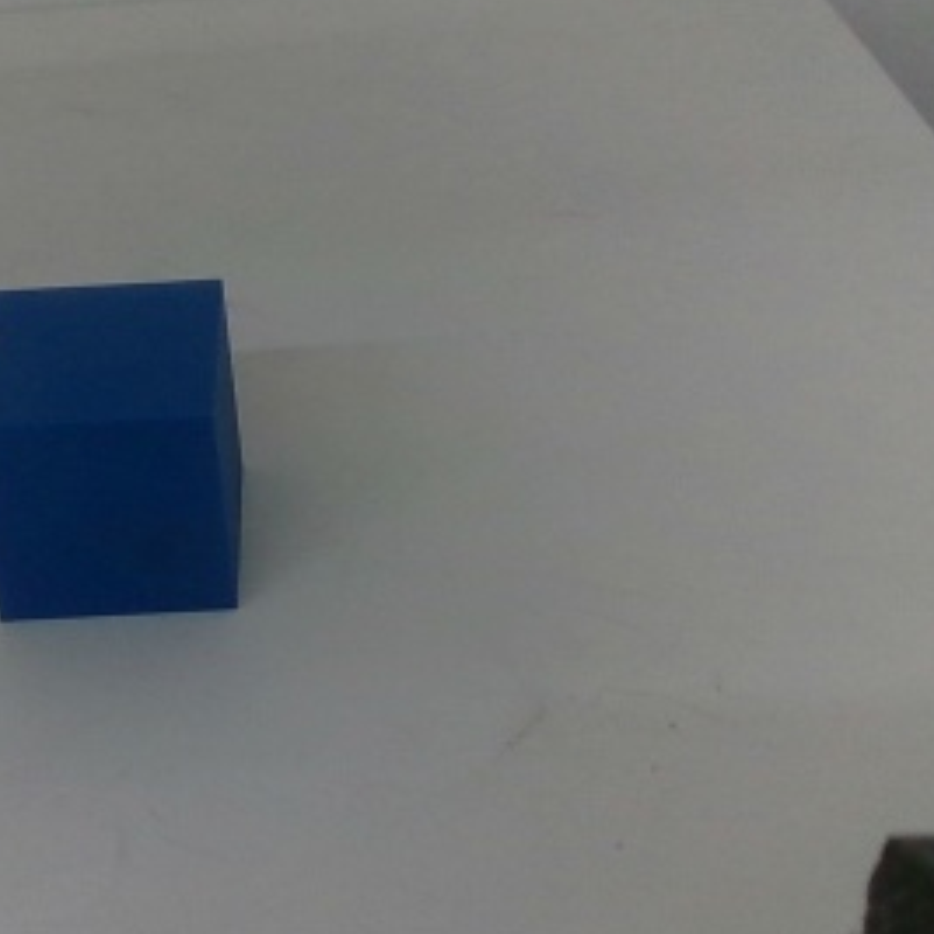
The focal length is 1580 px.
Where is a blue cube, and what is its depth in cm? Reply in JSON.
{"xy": [96, 428], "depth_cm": 30.2}
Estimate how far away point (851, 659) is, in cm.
31.1
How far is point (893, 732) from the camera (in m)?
0.29
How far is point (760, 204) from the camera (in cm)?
45.4
